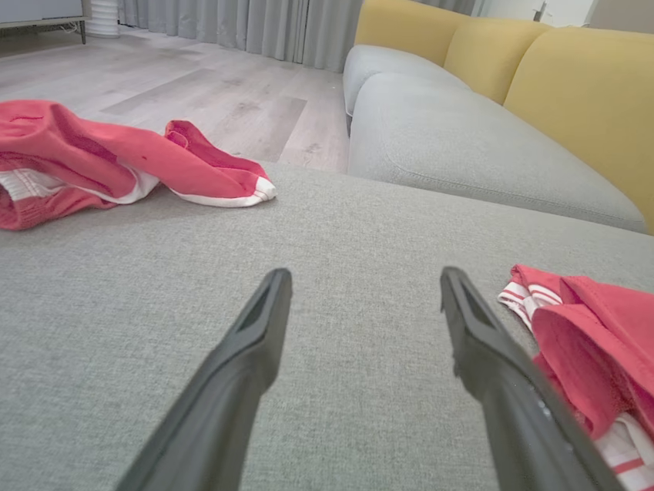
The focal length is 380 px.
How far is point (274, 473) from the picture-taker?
0.16 m

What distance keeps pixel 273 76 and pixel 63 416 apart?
289.4cm

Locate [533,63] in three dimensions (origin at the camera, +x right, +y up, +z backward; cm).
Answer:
(78.0, 69.2, -134.6)

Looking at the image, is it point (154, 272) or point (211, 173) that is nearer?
point (154, 272)

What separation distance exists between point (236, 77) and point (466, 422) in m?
2.69

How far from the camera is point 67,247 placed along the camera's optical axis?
0.26m

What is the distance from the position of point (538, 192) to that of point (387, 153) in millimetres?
282

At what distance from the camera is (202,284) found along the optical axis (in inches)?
9.64

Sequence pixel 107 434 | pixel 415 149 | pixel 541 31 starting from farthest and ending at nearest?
pixel 541 31 → pixel 415 149 → pixel 107 434

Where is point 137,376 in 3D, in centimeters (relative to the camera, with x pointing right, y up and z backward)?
(-9.2, -6.4, -19.0)

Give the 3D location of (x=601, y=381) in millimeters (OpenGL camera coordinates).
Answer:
(142, -71, -179)

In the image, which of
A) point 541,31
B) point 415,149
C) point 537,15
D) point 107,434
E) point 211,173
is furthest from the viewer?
point 537,15

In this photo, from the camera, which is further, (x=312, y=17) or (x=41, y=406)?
(x=312, y=17)

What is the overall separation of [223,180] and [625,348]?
29.6 centimetres

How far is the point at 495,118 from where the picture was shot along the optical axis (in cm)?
103.3

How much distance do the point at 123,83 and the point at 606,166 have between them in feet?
6.81

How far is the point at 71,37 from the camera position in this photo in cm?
262.0

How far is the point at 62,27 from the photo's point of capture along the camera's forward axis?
2652mm

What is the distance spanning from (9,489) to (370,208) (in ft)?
1.00

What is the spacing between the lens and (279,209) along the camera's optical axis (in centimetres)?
33.7

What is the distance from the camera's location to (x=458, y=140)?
0.73 metres

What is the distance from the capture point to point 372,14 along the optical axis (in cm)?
257.7

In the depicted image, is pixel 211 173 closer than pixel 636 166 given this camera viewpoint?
Yes
